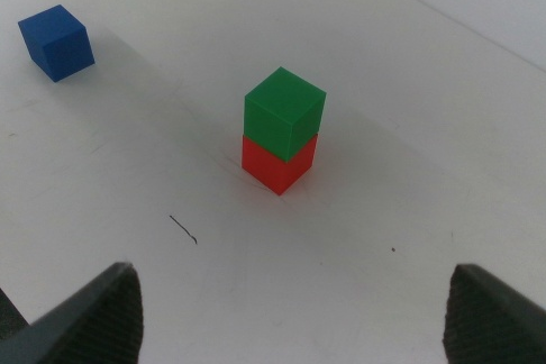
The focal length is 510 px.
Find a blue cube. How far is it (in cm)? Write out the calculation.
Location: (57, 41)
Opposite edges: (31, 54), (85, 31)
Apparent span = sqrt((85 - 31)^2 + (54 - 31)^2) = 59 px
Real span ≈ 6.6 cm
Depth = focal length * real span / apparent span = 510 * 6.6 / 59 = 57.1 cm
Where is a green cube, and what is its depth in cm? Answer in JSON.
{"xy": [283, 111], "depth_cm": 40.8}
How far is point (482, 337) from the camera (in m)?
0.101
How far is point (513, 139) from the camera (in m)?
0.548
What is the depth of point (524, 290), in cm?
44.6
